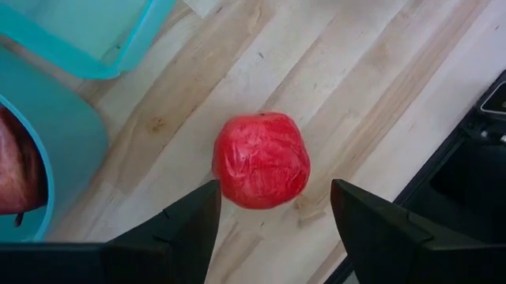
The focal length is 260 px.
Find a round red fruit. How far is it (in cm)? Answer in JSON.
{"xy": [261, 160], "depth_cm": 17.5}
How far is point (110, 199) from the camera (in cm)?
23.4
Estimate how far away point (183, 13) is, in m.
0.21
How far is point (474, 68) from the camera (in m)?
0.28
